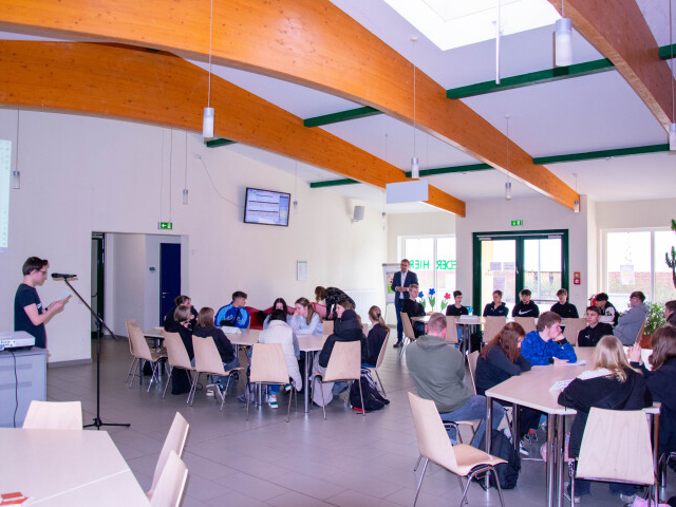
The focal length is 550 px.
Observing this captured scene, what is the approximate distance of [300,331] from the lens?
6.74 meters

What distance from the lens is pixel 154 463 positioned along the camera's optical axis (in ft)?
13.9

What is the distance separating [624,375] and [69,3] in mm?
4411

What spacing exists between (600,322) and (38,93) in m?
6.68

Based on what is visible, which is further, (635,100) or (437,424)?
(635,100)

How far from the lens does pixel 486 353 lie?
165 inches

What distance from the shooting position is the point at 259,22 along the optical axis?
4.55 meters

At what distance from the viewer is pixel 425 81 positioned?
618cm

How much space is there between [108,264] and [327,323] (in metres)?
6.35

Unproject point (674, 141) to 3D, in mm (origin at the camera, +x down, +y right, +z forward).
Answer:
(-1016, 3040, 4938)

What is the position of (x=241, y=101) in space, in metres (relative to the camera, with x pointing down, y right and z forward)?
(-1.99, -1.27, 7.25)

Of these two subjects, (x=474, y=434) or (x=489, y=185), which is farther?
(x=489, y=185)

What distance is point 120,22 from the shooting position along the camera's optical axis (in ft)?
13.2

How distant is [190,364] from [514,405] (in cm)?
366

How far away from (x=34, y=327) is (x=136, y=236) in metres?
6.71

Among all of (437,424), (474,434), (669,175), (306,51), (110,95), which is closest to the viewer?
(437,424)

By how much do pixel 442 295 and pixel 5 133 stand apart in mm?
10054

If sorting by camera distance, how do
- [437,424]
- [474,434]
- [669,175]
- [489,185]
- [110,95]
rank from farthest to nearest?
[489,185] → [669,175] → [110,95] → [474,434] → [437,424]

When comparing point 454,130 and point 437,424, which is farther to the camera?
point 454,130

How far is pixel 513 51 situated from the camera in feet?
17.5

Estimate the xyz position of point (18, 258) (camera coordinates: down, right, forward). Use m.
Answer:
(0.07, -4.60, 7.99)

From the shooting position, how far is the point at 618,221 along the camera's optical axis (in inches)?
460

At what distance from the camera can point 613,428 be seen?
2950 mm
